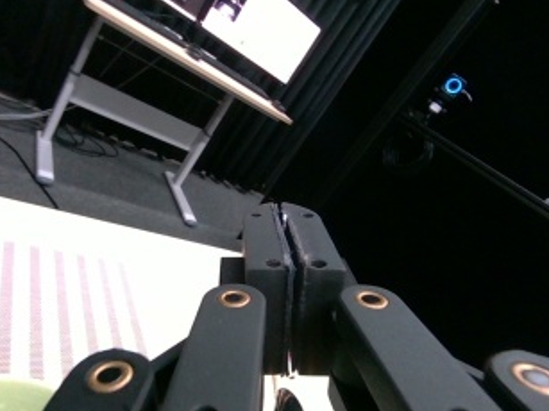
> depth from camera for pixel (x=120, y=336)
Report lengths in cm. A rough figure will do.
34 cm
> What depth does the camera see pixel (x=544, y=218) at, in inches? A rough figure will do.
50 in
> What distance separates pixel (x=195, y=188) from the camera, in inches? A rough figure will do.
99 in
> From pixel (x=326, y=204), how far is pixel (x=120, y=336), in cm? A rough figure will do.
154 cm
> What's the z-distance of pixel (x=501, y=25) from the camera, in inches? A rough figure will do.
61 in
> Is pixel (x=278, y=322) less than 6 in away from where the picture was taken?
yes
